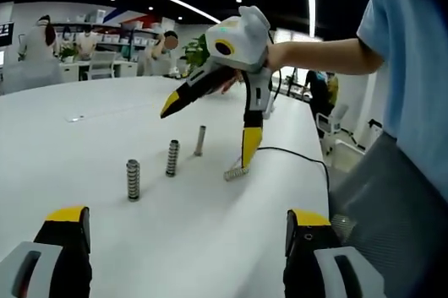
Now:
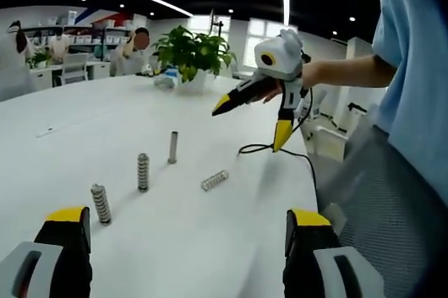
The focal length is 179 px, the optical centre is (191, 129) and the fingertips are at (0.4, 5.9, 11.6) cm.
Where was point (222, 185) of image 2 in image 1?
[243, 178]
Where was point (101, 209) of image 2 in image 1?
[131, 185]
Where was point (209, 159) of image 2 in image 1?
[232, 155]
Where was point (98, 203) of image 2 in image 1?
[131, 177]
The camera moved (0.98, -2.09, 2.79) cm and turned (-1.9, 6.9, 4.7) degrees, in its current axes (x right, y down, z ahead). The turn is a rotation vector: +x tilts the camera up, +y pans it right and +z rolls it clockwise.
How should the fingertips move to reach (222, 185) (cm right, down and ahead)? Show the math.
Same point in image 1: (243, 178)
Lens distortion: small
With the camera's turn undone = (243, 178) rotated by (1.9, -6.9, -4.7) degrees = (223, 167)
Shift in y = 167 - 185 = -18 px
Pixels from centre = 167 - 129 = 38 px
Depth = (focal length * move down - pixels from centre * move ahead) / shift = (179 * (-2.09) - 38 * 2.79) / (-18) = (-374.11 - 106.02) / (-18) = -480.13 / (-18) = 26.7 cm
Right of the camera ≈ 4.9 cm
Down from the camera ≈ 8.9 cm
From the fingertips = (right, down, depth) - fingertips = (4.9, 8.9, 26.7) - (0.4, 5.9, 11.6) = (4.5, 3.0, 15.1) cm
Would closing now pinch that exact spot? no
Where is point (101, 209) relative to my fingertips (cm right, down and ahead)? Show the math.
Same point in image 1: (131, 185)
Lens distortion: too large to triangulate
Depth ≈ 16.2 cm
Right of the camera ≈ -9.8 cm
Down from the camera ≈ 8.8 cm
From the fingertips = (right, down, depth) - fingertips = (-9.8, 8.8, 16.2) - (0.4, 5.9, 11.6) = (-10.2, 2.9, 4.6) cm
Would closing now pinch that exact spot? no
